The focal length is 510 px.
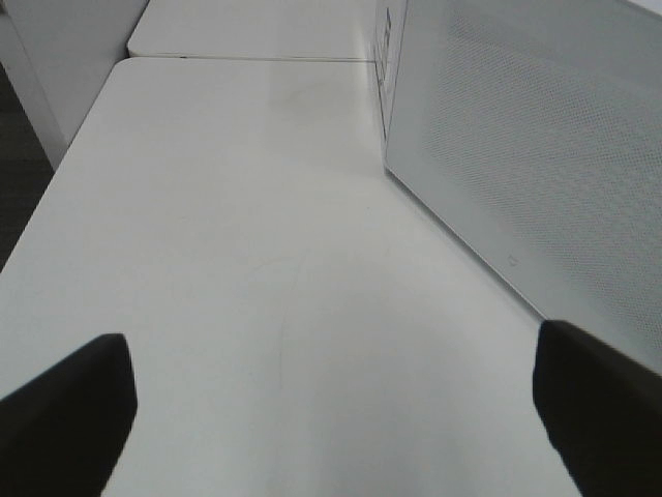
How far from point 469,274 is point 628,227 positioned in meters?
0.151

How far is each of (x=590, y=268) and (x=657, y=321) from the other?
0.051 metres

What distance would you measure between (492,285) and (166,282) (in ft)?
0.925

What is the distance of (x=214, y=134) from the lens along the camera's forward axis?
1.901 ft

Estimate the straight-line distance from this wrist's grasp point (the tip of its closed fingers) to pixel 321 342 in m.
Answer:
0.288

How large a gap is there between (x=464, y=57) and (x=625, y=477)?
343mm

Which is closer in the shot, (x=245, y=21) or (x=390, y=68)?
(x=390, y=68)

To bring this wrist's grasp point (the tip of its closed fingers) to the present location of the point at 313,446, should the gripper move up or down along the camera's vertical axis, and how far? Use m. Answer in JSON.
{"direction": "down", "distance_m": 0.118}

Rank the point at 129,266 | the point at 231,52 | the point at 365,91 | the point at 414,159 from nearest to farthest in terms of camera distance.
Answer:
the point at 129,266 < the point at 414,159 < the point at 365,91 < the point at 231,52

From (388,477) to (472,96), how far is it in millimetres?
277

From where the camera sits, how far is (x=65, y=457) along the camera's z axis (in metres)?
0.092

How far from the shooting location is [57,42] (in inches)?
20.97

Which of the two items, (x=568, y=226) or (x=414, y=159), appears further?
(x=414, y=159)

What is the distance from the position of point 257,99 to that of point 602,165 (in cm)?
41.8

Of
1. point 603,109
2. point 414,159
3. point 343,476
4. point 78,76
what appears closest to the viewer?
point 603,109

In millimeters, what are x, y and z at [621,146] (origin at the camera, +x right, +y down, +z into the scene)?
(172, -47, 304)

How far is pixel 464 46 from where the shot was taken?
1.243 ft

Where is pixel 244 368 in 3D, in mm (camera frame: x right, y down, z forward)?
(-64, 107, 386)

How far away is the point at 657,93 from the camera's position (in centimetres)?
27.5

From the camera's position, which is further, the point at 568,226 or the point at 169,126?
the point at 169,126

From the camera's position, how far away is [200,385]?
376mm

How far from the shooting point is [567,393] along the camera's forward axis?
0.350 ft

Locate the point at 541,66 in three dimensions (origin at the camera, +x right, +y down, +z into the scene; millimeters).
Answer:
(136, -102, 329)

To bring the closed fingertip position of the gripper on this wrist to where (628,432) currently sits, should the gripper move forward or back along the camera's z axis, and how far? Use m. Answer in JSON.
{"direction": "back", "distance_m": 0.033}

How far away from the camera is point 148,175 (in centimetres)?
53.1

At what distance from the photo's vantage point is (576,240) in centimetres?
36.0

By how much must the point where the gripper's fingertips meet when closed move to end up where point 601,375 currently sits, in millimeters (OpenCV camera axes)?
(50, -4, -26)
